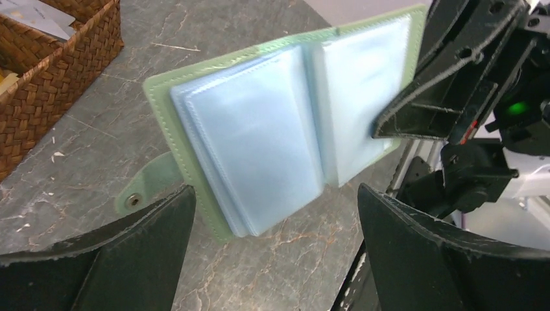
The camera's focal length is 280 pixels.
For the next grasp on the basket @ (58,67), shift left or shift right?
left
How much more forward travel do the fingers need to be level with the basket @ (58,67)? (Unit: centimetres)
14.5
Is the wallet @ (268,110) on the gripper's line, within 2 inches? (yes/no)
Yes.
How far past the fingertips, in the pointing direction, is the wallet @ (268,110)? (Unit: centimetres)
2.6
